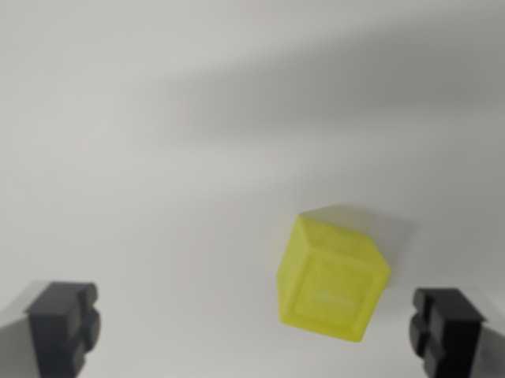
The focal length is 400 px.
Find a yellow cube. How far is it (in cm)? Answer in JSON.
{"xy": [334, 271], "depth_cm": 24.5}
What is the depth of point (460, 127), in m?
0.270
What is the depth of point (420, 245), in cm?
29.6
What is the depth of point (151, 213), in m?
0.289
